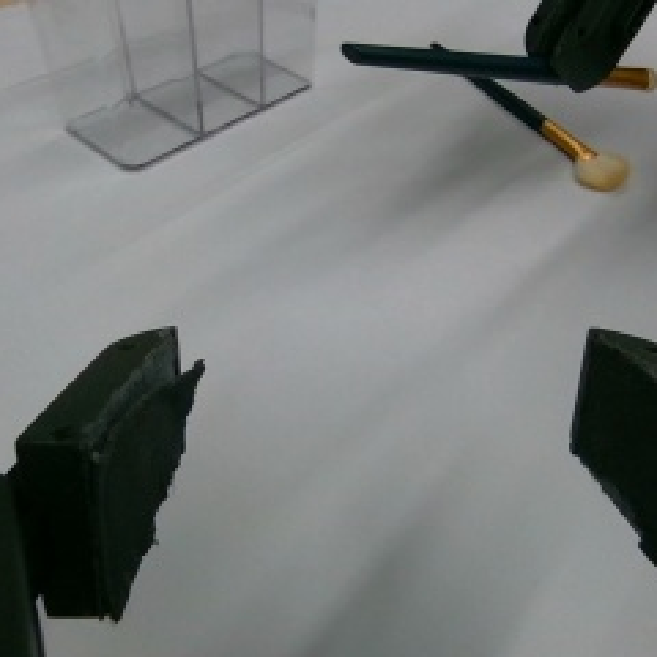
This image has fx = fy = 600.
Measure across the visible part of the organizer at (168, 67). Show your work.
Real size ≈ 13.1 cm
Edges: (53, 84), (307, 84)
Size in pixels = 307 - 53 = 254 px
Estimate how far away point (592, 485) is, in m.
0.186
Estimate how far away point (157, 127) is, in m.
0.272
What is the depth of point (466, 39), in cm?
39.2
